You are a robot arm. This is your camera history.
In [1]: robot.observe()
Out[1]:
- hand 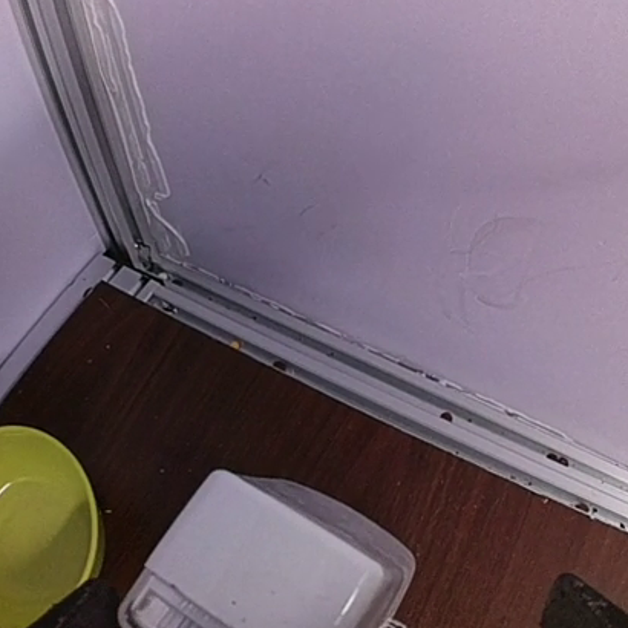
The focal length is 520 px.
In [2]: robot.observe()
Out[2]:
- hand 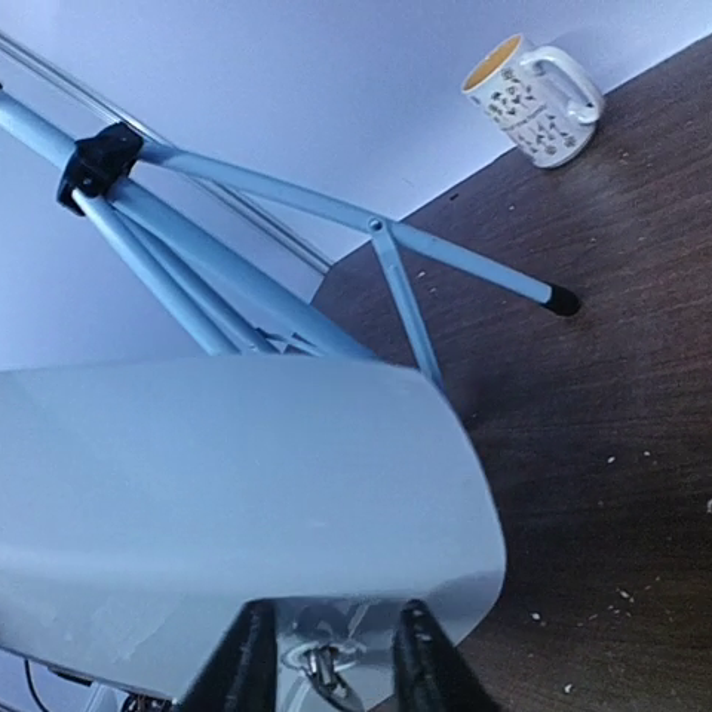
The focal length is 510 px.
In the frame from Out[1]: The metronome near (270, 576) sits 1.8 centimeters from the gripper's fingertips.
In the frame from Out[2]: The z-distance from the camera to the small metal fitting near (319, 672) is 10.0 centimeters.
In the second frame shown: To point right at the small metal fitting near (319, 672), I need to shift 0.3 centimeters left and 2.0 centimeters down.
